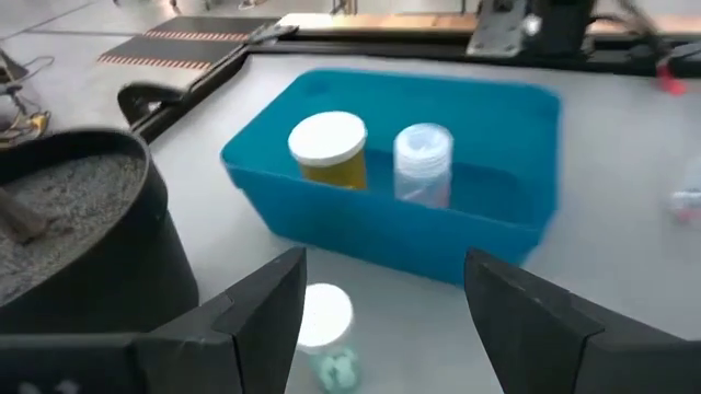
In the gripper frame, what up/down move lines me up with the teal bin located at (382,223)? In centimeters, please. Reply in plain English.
The TCP, moving up or down in gripper coordinates to center on the teal bin located at (382,223), needs to go 2.0 cm down.
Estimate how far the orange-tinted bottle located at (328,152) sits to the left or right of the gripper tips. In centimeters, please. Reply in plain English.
Lining my fingers up with the orange-tinted bottle located at (328,152) takes a sideways move of 2.5 cm left.
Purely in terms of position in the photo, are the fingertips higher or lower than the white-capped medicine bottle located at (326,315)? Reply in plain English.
In the photo, the fingertips appear higher than the white-capped medicine bottle located at (326,315).
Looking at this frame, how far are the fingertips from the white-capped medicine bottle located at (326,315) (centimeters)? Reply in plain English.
The white-capped medicine bottle located at (326,315) is located 4.1 cm from the end effector's fingertips.
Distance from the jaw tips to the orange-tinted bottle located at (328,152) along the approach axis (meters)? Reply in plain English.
Depth-wise, along the approach, the orange-tinted bottle located at (328,152) lies in front of the fingers by 0.100 m.
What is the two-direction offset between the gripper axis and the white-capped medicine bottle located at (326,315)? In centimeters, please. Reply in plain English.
The sideways and vertical offset from the gripper's axis to the white-capped medicine bottle located at (326,315) is 2.0 cm left and 3.2 cm down.
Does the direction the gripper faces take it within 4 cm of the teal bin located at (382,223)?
Yes.
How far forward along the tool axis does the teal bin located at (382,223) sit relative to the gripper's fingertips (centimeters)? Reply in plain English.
Along the gripper's pointing direction, the teal bin located at (382,223) lies ahead of the fingertips by 7.5 cm.
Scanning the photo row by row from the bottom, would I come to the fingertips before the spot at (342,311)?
No.
